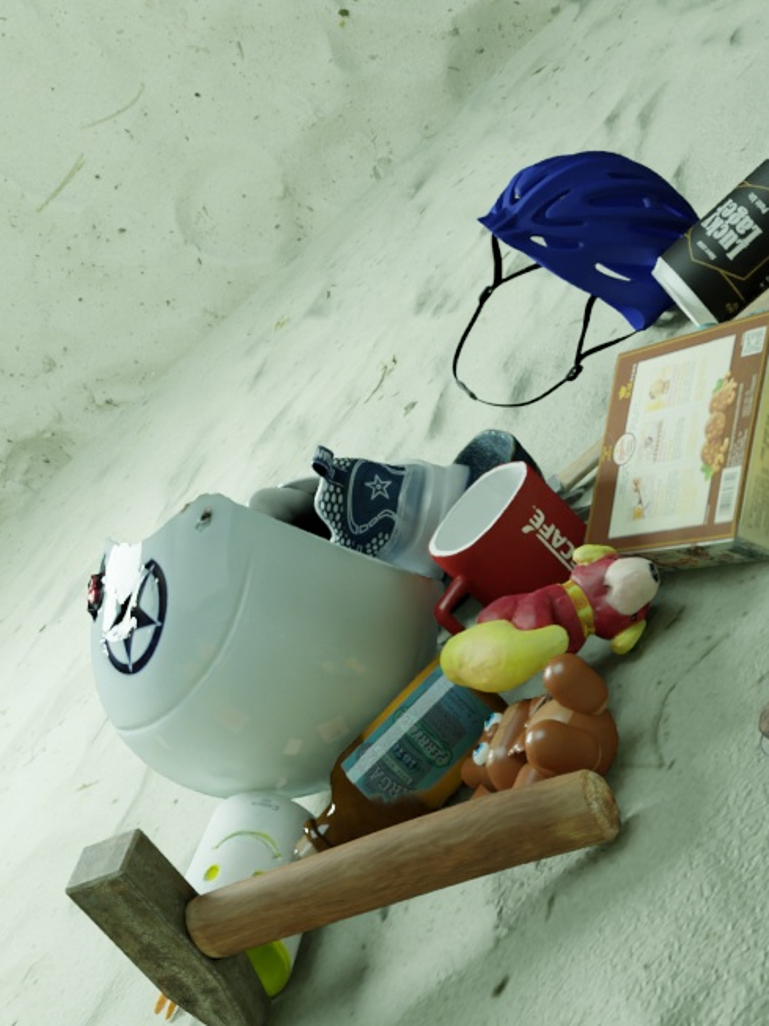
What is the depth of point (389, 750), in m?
0.865
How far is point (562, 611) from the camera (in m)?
0.828
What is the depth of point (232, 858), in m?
0.872
